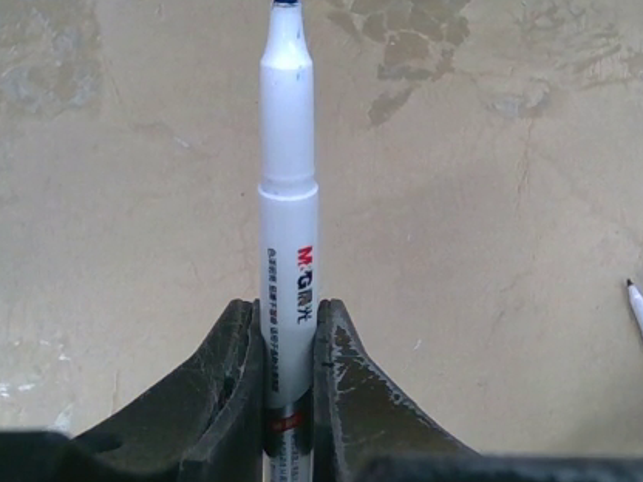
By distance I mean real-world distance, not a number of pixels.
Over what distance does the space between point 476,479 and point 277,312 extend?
0.081m

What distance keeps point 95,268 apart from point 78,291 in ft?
0.045

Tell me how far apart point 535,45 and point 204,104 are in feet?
0.686

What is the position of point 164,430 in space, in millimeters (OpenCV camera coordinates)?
(-18, 22, 79)

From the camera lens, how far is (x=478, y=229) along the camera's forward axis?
0.384 m

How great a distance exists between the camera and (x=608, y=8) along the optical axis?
16.67 inches

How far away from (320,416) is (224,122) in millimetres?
289

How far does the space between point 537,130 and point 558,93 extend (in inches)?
1.19

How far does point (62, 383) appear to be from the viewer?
1.064ft

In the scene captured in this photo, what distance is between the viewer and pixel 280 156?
0.100 meters

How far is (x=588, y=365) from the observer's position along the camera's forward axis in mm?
390

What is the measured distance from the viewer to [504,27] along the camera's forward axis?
1.324ft

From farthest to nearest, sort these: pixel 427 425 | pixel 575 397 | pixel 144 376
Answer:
pixel 575 397 → pixel 144 376 → pixel 427 425

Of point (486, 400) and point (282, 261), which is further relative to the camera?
point (486, 400)

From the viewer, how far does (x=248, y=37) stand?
0.365 meters

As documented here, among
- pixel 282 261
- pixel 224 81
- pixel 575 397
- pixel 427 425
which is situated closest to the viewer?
pixel 427 425

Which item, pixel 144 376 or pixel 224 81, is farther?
pixel 224 81

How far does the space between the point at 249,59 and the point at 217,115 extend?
37 mm

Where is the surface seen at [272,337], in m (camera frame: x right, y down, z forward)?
(-0.008, 0.016, 0.116)

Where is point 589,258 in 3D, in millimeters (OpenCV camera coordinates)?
(161, 10, 398)

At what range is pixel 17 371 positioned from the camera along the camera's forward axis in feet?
1.051

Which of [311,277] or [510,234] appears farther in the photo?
[510,234]

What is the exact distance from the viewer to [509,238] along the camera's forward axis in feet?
1.271
